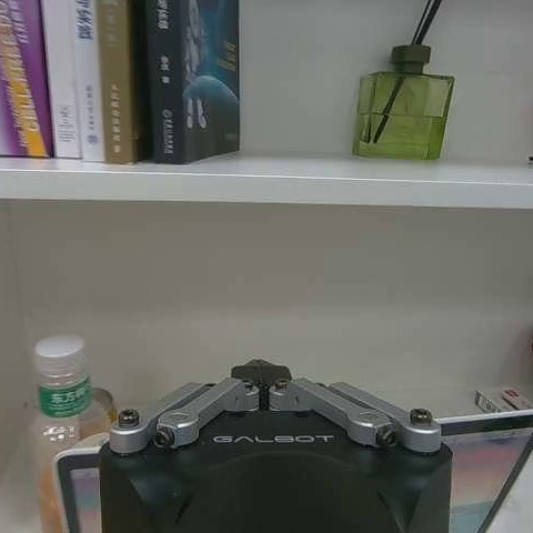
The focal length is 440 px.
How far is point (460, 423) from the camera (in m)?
0.256
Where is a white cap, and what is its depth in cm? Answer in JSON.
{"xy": [59, 354], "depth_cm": 32.4}
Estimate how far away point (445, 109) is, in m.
0.462
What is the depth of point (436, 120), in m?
0.466
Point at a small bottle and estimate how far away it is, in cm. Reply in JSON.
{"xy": [404, 104], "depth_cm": 45.9}
